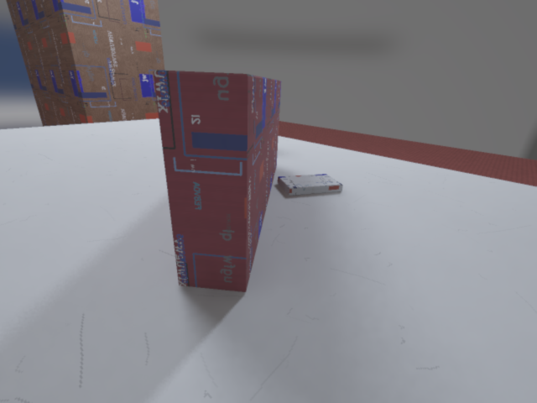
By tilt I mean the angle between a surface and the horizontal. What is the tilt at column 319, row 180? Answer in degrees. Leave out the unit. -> 0
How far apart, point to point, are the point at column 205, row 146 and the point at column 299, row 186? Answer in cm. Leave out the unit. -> 17
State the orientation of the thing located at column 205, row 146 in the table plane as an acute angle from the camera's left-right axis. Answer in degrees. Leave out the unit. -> 84
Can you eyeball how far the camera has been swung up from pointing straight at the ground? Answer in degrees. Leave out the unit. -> 66
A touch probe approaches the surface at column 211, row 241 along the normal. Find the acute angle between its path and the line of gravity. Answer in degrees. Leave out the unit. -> 90
